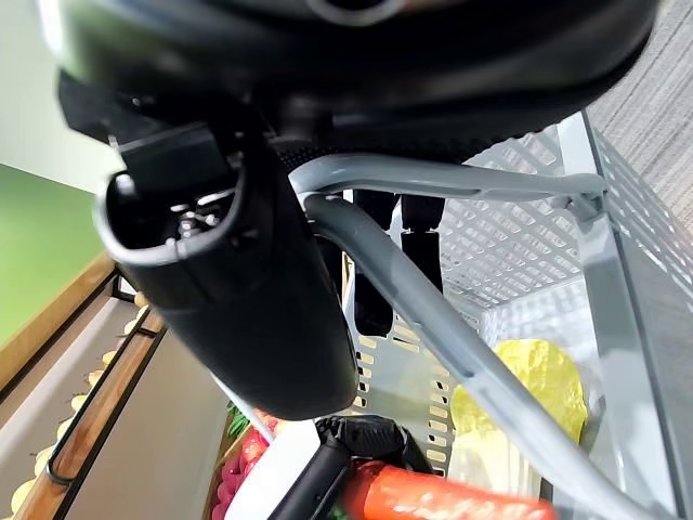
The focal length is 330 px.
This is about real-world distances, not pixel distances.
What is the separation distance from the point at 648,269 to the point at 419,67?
0.652ft

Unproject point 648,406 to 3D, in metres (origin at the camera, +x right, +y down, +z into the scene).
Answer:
(0.124, 0.056, 0.133)

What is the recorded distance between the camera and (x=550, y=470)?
0.10 m

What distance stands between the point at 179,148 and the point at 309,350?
48 mm

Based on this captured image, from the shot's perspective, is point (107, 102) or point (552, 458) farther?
point (552, 458)

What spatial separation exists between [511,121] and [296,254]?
0.05 metres

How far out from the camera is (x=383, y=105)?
0.05 meters

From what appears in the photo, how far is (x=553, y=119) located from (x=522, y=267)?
0.34 metres

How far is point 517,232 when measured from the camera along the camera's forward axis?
1.067 feet

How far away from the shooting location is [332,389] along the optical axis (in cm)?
8.9

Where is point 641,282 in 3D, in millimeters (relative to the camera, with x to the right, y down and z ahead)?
(147, 6, 162)

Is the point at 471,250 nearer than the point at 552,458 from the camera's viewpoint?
No

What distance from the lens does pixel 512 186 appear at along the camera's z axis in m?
0.12

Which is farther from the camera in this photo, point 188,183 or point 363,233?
point 363,233

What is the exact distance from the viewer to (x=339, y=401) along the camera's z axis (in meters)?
0.10

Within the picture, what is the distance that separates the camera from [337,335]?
8.0 centimetres

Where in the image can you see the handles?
[455,356]

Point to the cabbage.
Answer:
[544, 378]

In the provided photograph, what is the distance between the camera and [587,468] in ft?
0.33
